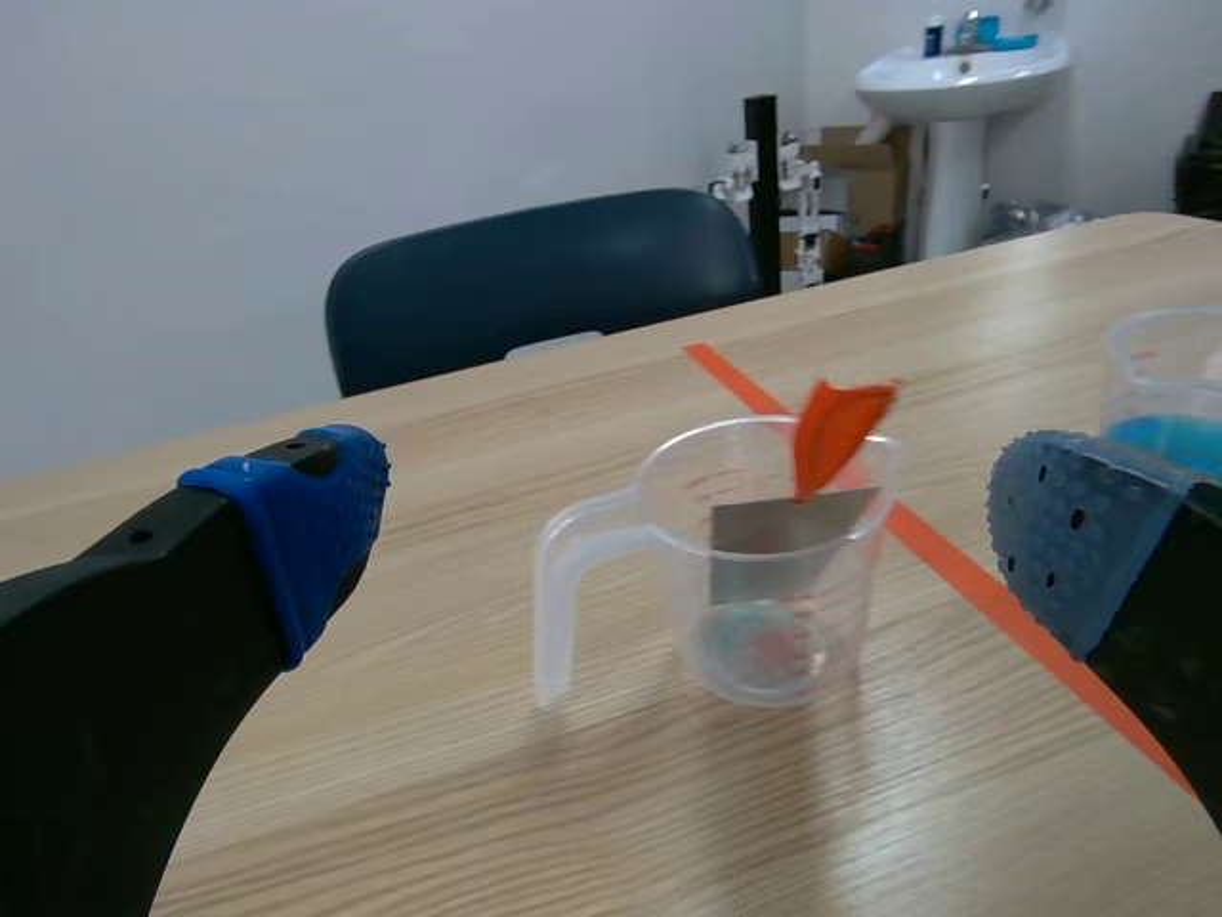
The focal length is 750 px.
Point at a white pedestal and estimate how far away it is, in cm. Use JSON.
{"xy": [951, 230], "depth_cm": 233.7}
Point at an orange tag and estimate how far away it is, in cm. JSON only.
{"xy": [837, 421], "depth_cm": 15.2}
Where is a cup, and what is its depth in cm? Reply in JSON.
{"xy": [774, 648], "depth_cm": 25.6}
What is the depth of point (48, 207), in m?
1.079
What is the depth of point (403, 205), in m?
1.366
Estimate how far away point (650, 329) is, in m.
0.641
